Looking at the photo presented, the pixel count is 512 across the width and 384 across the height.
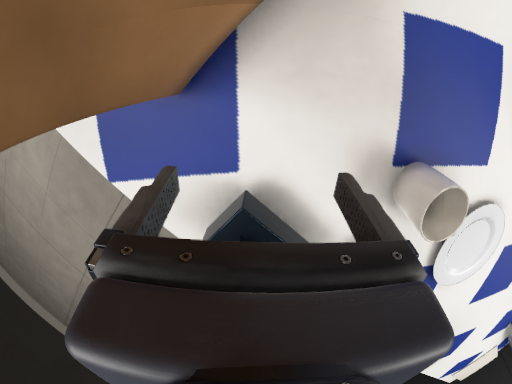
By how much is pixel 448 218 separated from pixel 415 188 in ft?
0.271

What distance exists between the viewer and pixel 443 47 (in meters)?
0.227

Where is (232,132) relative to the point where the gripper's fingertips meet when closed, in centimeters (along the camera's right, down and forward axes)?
(-3.3, -7.2, 14.8)

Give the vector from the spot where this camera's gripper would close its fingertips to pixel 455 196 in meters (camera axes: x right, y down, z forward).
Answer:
(0.282, 0.014, 0.095)

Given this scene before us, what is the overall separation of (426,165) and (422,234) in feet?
0.349

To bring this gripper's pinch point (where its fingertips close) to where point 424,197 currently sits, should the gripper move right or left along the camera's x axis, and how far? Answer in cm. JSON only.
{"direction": "right", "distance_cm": 20.7}

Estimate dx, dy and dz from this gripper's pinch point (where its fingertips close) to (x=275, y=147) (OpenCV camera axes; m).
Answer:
(0.025, -0.052, 0.153)

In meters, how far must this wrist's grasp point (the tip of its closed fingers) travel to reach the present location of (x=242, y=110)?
0.167

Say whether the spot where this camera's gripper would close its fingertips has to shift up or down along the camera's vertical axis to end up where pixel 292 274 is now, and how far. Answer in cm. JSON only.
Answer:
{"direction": "down", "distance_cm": 3.1}

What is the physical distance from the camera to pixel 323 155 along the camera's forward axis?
0.317 metres

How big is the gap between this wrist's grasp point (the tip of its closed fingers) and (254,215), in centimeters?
12.5

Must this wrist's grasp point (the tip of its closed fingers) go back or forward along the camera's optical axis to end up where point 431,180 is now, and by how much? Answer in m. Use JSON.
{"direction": "forward", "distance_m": 0.087}

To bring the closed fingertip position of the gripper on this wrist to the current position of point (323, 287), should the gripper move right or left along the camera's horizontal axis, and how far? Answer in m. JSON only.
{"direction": "right", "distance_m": 0.018}

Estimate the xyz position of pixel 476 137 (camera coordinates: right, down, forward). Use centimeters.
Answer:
(37.4, -9.2, 27.8)

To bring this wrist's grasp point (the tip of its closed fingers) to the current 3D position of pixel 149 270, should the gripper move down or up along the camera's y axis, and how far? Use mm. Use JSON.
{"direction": "down", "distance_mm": 31}

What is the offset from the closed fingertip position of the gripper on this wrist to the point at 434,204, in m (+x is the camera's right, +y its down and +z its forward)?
(0.281, 0.027, 0.143)

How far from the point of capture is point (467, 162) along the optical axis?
0.299m

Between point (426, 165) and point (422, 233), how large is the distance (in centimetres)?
10.5

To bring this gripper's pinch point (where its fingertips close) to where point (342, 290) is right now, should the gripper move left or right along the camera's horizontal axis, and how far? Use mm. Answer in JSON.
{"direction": "right", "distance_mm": 24}

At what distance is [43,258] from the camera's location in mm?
1728
